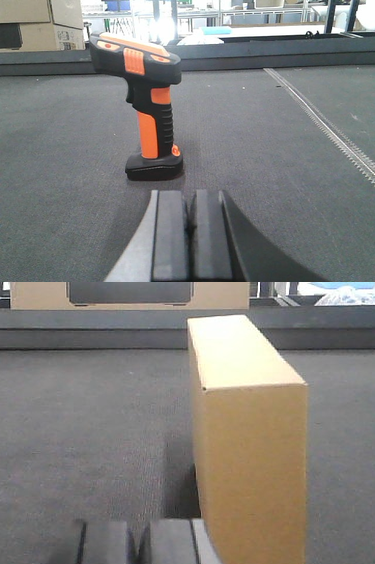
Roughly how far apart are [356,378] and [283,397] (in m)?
0.610

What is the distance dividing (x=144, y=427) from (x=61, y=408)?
0.452 feet

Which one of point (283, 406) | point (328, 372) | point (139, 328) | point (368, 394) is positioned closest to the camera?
point (283, 406)

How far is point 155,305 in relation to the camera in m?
1.010

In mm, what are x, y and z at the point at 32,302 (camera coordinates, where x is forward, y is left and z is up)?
(993, 308, 241)

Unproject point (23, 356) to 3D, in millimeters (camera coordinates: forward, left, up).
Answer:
(967, 318, 129)

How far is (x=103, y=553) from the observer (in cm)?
9.7

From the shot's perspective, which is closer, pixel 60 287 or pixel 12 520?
pixel 12 520

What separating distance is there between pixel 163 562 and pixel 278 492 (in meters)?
0.203

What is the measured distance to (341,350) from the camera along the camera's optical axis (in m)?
1.016

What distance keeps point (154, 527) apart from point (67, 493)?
0.376 meters

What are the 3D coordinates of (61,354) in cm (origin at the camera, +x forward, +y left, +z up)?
(97.5, 24.4, 13.2)

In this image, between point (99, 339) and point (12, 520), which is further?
point (99, 339)

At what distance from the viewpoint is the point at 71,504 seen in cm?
44.7

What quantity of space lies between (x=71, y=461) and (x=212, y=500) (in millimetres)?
274

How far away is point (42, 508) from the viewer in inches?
17.32

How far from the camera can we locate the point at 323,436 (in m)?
0.615

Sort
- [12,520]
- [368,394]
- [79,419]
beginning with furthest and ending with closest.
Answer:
[368,394] → [79,419] → [12,520]

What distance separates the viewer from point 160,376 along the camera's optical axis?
0.847 meters

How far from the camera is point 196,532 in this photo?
10.6 cm

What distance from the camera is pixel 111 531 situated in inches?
4.08

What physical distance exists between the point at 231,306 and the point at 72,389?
1.327ft

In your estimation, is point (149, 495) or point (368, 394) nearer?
point (149, 495)
